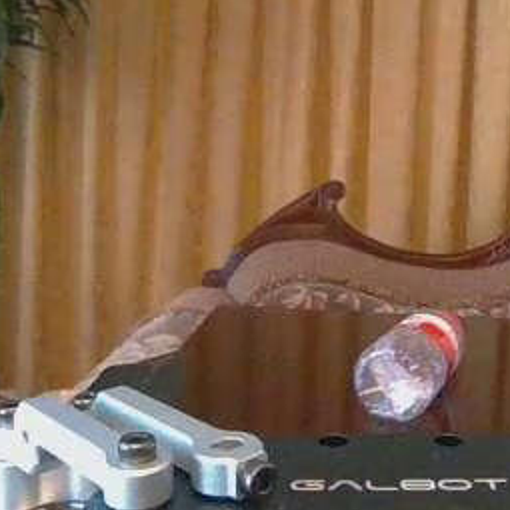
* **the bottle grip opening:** 61 mm
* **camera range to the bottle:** 597 mm
